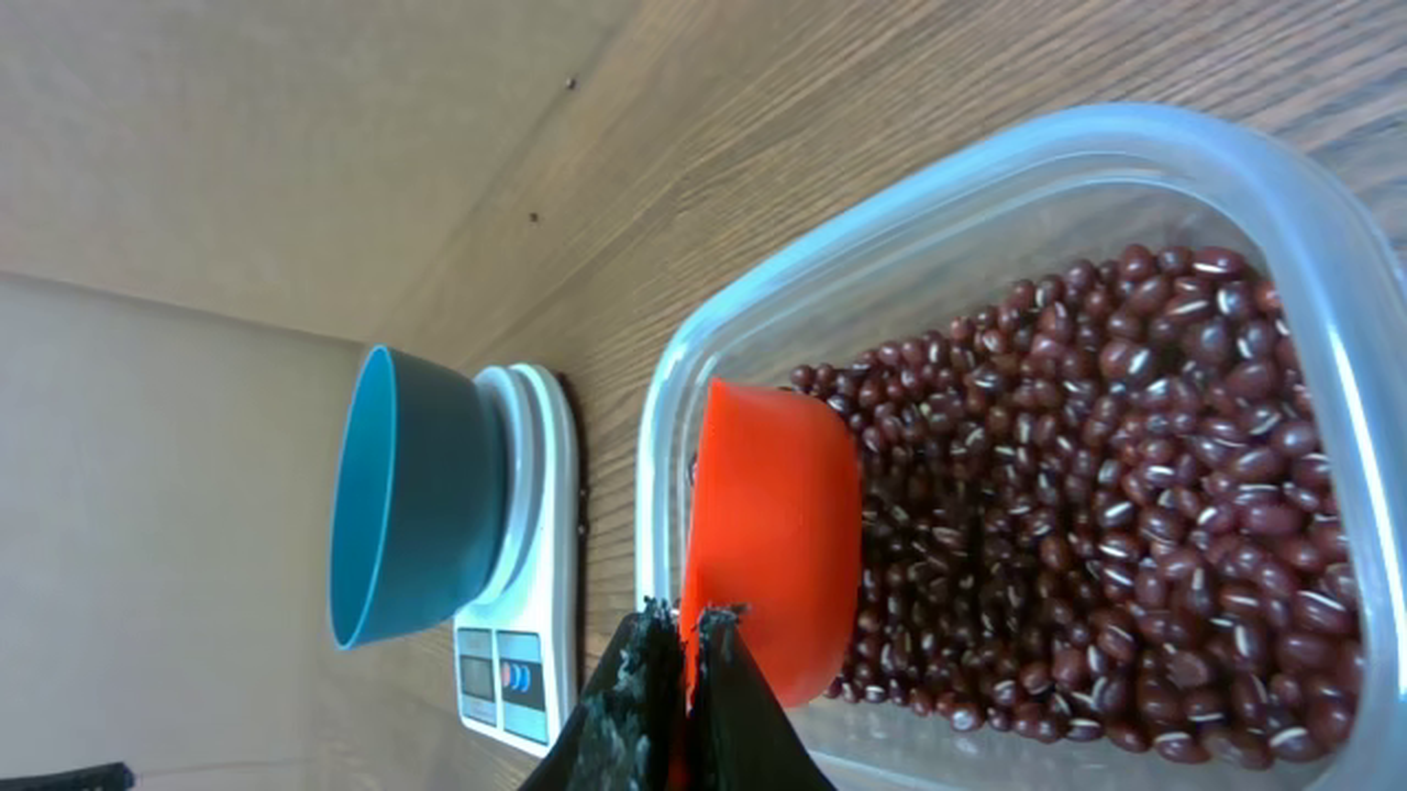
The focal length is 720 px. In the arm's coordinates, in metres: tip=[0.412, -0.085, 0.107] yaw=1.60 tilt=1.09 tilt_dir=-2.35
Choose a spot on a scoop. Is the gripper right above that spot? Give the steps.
Scoop: pixel (774, 530)
Spot straight below the gripper: (1050, 633)
Offset right in the picture ≈ -0.007 m
Offset up in the picture ≈ 0.017 m
Picture right, in the arm's axes = (cos(yaw), sin(yaw)) = (cos(1.60), sin(1.60)) = (-0.029, 1.000)
Picture up, in the arm's axes = (-sin(yaw), cos(yaw)) = (-1.000, -0.029)
Move = offset right · picture right + offset up · picture up = -0.007 · (-0.029, 1.000) + 0.017 · (-1.000, -0.029) = (-0.017, -0.007) m
Goal = tip + move = (0.412, -0.085) + (-0.017, -0.007) = (0.395, -0.092) m
Distance to move = √((-0.017)² + (-0.007)²) = 0.018 m
Lined up (within 0.02 m)? 0.018 < 0.02, so yes
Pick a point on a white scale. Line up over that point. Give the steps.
White scale: pixel (515, 627)
Spot straight below the gripper: (1050, 633)
Offset right in the picture ≈ -0.309 m
Offset up in the picture ≈ -0.013 m
Picture right, in the arm's axes = (cos(yaw), sin(yaw)) = (cos(1.60), sin(1.60)) = (-0.029, 1.000)
Picture up, in the arm's axes = (-sin(yaw), cos(yaw)) = (-1.000, -0.029)
Move = offset right · picture right + offset up · picture up = -0.309 · (-0.029, 1.000) + (-0.013) · (-1.000, -0.029) = (0.022, -0.309) m
Goal = tip + move = (0.412, -0.085) + (0.022, -0.309) = (0.434, -0.394) m
Distance to move = √(0.022² + (-0.309)²) = 0.310 m
Lined up before moving (within 0.02 m)? 0.310 ≥ 0.02, so no
